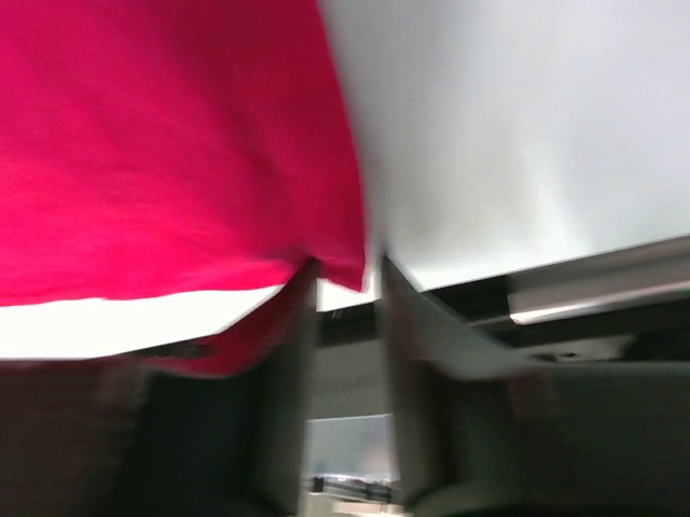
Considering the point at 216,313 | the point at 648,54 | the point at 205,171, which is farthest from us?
the point at 216,313

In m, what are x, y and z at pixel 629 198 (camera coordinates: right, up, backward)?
(0.082, 0.017, -0.124)

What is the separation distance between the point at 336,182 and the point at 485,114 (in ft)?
0.14

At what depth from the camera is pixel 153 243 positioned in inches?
5.73

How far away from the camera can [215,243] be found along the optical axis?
144 mm

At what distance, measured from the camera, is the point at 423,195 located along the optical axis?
12.8 centimetres

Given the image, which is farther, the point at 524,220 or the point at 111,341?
the point at 111,341

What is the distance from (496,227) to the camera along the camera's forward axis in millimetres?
136

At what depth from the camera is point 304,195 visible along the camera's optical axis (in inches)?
4.94

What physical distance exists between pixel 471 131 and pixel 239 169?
68 mm

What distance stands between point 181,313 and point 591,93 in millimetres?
169

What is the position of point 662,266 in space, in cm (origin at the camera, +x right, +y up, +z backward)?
(10.5, -0.4, -14.0)

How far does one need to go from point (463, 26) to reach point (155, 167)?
95 mm

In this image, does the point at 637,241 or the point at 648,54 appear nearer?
the point at 648,54

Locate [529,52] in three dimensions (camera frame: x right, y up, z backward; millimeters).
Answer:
(40, 46, -94)

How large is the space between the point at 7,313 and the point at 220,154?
5.96 inches

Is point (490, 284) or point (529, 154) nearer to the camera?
point (529, 154)

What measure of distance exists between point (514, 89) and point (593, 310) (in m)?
0.10

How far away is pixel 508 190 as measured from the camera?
124 millimetres

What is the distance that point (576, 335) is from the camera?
166mm

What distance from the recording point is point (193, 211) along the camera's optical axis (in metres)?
0.14

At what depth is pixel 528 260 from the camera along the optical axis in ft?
0.48

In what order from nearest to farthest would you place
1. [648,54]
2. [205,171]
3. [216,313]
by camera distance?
[648,54]
[205,171]
[216,313]
